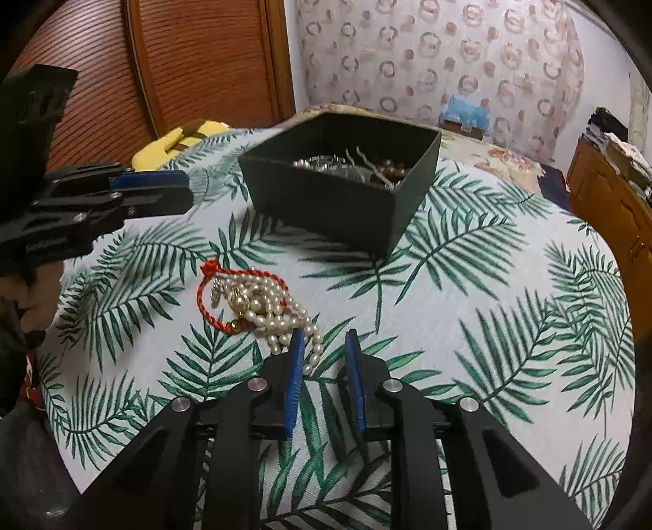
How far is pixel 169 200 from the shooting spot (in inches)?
4.73

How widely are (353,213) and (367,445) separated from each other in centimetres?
12.9

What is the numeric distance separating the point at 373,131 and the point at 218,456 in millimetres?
263

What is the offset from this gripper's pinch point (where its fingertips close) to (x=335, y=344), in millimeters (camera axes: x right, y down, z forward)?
(5, 1, 4)

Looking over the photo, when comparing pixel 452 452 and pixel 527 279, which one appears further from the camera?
pixel 527 279

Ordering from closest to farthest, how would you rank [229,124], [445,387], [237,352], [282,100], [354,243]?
[445,387]
[237,352]
[354,243]
[229,124]
[282,100]

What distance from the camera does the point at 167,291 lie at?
0.545ft

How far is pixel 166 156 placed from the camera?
53.0cm

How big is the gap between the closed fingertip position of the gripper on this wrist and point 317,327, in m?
0.013

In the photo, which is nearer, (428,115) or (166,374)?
(166,374)

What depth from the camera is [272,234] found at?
19.2 cm

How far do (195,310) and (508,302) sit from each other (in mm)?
212

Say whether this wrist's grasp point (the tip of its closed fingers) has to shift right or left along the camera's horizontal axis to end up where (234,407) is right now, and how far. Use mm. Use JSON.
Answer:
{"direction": "left", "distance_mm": 27}

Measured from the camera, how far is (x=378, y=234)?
15.1 cm

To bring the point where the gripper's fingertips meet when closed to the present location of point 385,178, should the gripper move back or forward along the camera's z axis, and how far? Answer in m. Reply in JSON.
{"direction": "forward", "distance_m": 0.047}

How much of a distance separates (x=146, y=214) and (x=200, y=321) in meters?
0.076

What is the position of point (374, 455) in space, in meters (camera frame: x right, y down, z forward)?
(0.023, 0.085, 0.095)

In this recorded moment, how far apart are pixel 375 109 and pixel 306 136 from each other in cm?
200.3

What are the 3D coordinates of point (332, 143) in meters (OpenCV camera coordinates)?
(0.008, -0.143, 0.246)

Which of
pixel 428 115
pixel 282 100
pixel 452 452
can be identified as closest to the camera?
pixel 452 452

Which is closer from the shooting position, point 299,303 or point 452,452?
point 452,452

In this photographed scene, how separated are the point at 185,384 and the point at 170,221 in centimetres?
17.8

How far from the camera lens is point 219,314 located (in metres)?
0.151

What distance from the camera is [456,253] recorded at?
0.166 m

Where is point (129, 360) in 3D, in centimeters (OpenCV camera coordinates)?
(-13.9, 6.0, 13.0)

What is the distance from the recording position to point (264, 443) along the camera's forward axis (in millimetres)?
101

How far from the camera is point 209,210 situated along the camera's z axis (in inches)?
8.88
